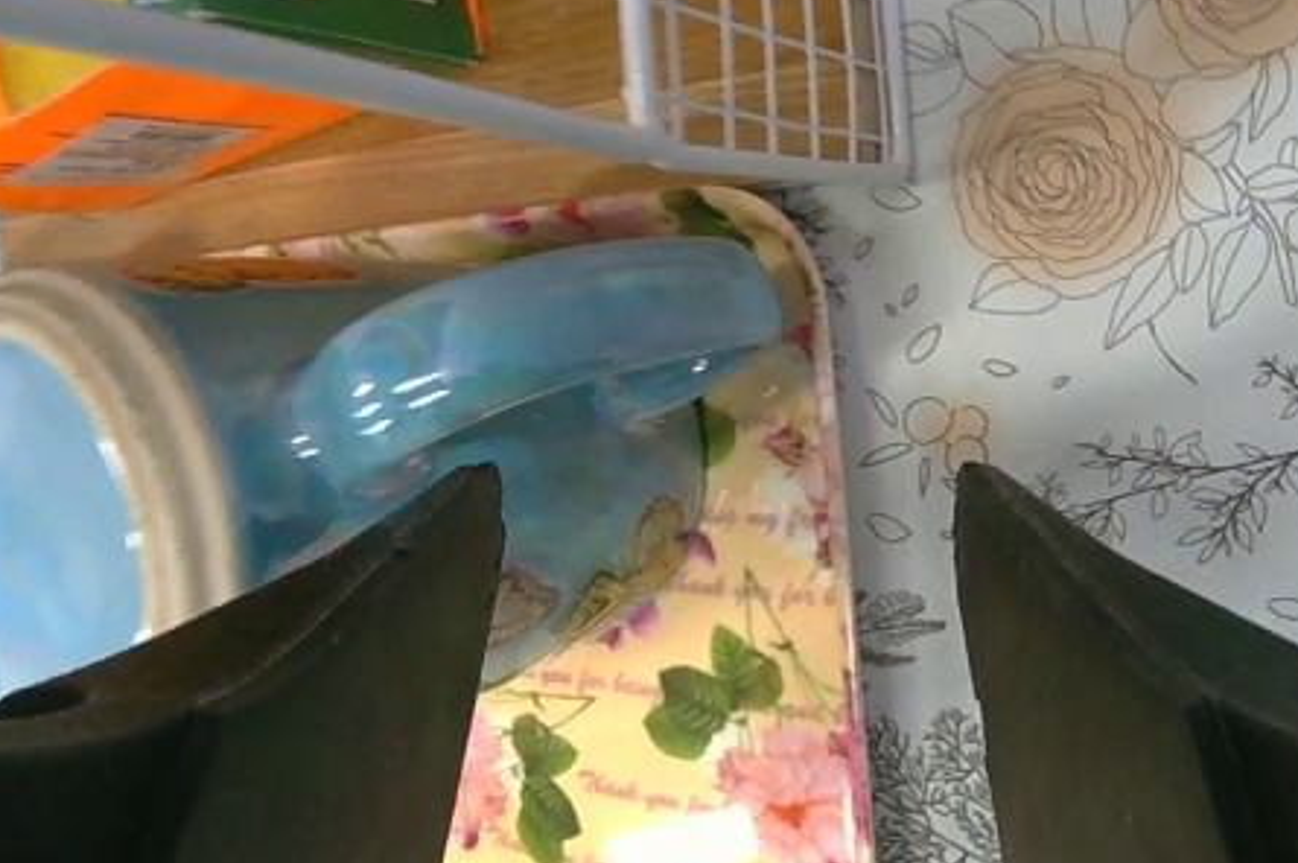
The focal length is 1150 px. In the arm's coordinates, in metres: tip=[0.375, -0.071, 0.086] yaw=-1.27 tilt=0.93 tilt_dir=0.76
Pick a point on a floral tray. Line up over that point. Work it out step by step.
Floral tray: pixel (660, 838)
Going straight down, the gripper lands at: (934, 418)
Error right in the image ≈ -0.061 m
Error up in the image ≈ -0.096 m
Image right, in the arm's axes = (cos(yaw), sin(yaw)) = (cos(-1.27), sin(-1.27)) = (0.296, -0.955)
Image up, in the arm's axes = (-sin(yaw), cos(yaw)) = (0.955, 0.296)
Move = error right × image right + error up × image up = -0.061 × (0.296, -0.955) + (-0.096) × (0.955, 0.296) = (-0.110, 0.030) m
New position = tip + move = (0.375, -0.071) + (-0.110, 0.030) = (0.265, -0.041) m
Distance to move = √((-0.110)² + 0.030²) = 0.114 m
Lined up to begin with (within 0.02 m)? 0.114 ≥ 0.02, so no
